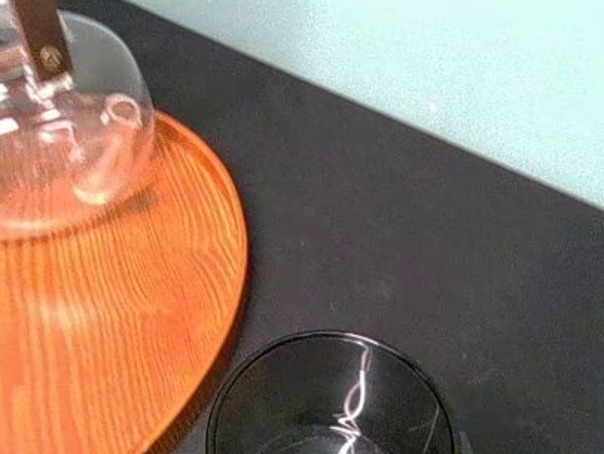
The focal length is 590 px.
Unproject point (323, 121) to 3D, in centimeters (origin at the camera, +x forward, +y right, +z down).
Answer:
(41.6, 1.5, -7.3)

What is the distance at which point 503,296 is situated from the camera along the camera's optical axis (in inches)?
11.53

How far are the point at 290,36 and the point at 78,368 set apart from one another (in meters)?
0.298

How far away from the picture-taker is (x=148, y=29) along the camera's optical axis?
529mm

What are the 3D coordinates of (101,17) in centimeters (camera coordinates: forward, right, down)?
(54.7, -18.1, -18.9)

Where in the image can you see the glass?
(331, 436)

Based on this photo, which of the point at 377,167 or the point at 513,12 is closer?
the point at 513,12

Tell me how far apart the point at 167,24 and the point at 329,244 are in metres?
0.316

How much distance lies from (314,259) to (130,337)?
0.336 ft

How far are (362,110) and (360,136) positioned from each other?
0.033 m

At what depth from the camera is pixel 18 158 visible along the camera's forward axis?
28.1 centimetres

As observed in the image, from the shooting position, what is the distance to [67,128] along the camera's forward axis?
284 mm

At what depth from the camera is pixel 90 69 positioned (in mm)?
295

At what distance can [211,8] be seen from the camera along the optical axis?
0.497 metres

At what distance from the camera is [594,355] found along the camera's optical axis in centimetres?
26.7

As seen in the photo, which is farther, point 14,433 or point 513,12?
point 513,12

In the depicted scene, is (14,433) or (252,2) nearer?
(14,433)

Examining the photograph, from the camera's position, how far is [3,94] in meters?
0.275
